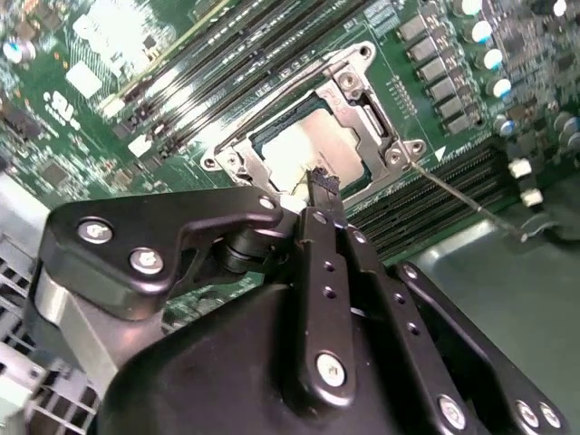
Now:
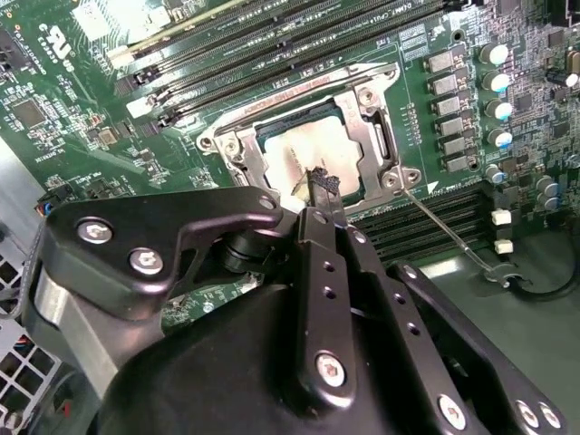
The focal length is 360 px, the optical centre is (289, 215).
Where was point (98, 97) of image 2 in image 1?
[106, 145]
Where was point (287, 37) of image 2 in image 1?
[257, 46]
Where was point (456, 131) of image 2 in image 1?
[450, 92]
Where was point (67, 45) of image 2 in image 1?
[70, 106]
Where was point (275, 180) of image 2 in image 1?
[281, 183]
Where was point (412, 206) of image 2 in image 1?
[424, 177]
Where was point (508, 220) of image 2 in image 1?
[528, 170]
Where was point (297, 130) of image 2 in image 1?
[289, 130]
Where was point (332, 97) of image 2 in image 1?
[313, 91]
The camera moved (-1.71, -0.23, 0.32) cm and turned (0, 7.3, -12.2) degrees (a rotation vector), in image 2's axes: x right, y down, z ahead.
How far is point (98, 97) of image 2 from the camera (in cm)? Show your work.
In image 1: (106, 145)
Lens distortion: small
Without the rotation = (106, 145) rotated by (0, -7.3, 12.2) degrees = (65, 95)
Shift in x = 65 − 98 = -33 px
Pixels from centre = 65 − 289 = -224 px
Depth = (focal length × move right − pixels from centre × move ahead) / shift = (360 × (-1.71) − (-224) × 0.32) / (-33) = (-615.6 − (-71.68)) / (-33) = -543.92 / (-33) = 16.5 cm
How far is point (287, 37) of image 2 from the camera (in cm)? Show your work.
In image 1: (257, 46)
Lens distortion: small
Without the rotation = (257, 46) rotated by (0, -7.3, 12.2) degrees = (248, 36)
Shift in x = 248 − 287 = -39 px
Pixels from centre = 248 − 289 = -41 px
Depth = (focal length × move right − pixels from centre × move ahead) / shift = (360 × (-1.71) − (-41) × 0.32) / (-39) = (-615.6 − (-13.12)) / (-39) = -602.48 / (-39) = 15.4 cm
